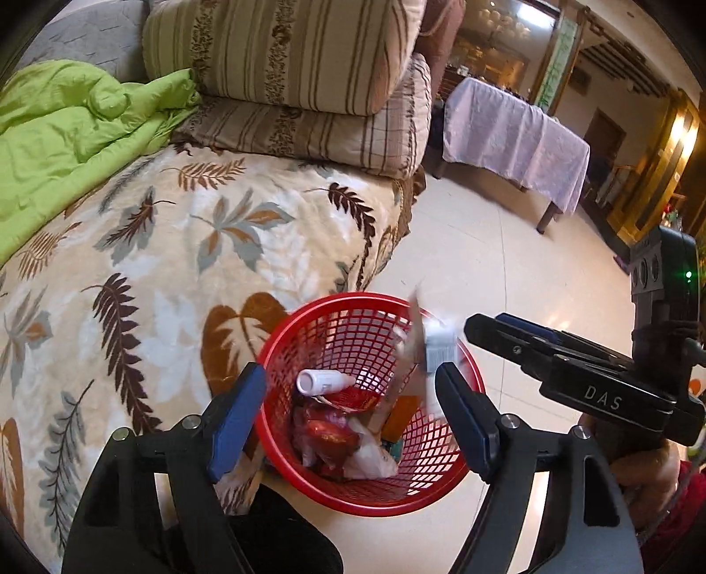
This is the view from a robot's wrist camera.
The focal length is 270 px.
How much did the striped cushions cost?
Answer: I can't tell from a photo.
how far the small white bottle at (319, 380) from the point at (328, 434)
Reply in plain English.
Answer: My estimate is 63mm.
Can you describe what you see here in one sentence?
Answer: A red plastic basket holding assorted items sits on a pale tiled floor beside a leaf-patterned couch or bed, with black gripper parts in the foreground and a cloth-covered table in the background.
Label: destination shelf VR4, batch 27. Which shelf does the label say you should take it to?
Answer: The label says it should go to shelf VR4.
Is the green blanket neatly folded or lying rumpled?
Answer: The green blanket is lying rumpled.
distance camera the point at (328, 434)
Reply in plain English.
Answer: About 254mm.
Depth to the small white bottle at (319, 380), please. Reply in plain English.
Answer: 292mm from the camera.
Measure the straight-line distance from the spot at pixel (386, 425) to the spot at pixel (456, 232). Reply in plain English.
Answer: approx 1175mm
